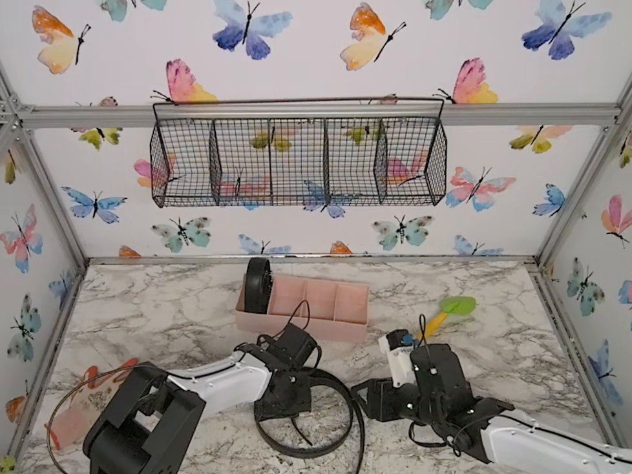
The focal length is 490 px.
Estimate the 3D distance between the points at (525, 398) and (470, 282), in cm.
32.2
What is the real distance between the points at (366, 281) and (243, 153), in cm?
42.9
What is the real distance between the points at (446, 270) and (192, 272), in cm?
63.7
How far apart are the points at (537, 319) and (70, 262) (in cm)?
113.5
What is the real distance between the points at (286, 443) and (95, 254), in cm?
72.2
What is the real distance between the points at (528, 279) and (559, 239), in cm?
11.9
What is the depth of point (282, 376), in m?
0.73
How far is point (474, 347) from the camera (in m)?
1.07
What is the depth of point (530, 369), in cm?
103.2
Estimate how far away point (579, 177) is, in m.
1.07
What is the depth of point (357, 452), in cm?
91.3
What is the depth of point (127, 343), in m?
1.07
